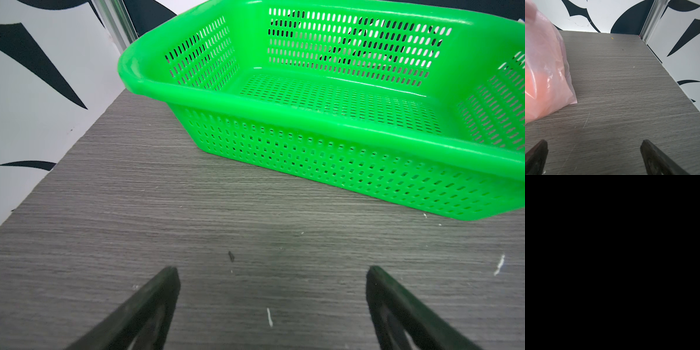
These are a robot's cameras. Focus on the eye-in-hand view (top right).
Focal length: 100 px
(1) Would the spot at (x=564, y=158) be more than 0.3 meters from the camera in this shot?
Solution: No
